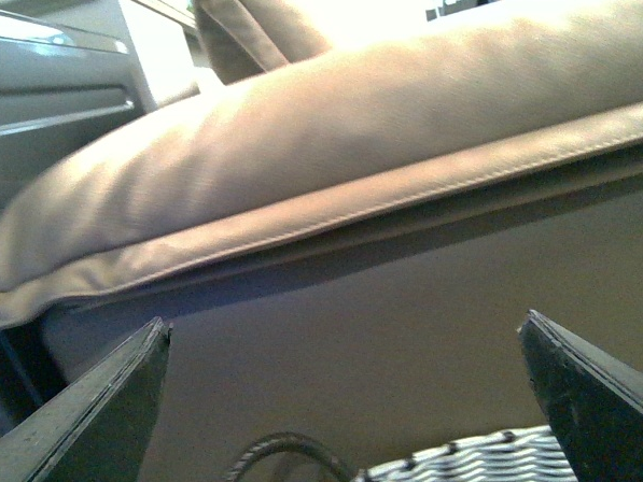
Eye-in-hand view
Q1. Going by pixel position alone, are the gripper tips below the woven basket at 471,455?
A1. no

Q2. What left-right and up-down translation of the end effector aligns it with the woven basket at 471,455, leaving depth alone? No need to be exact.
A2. 12 cm right; 25 cm down

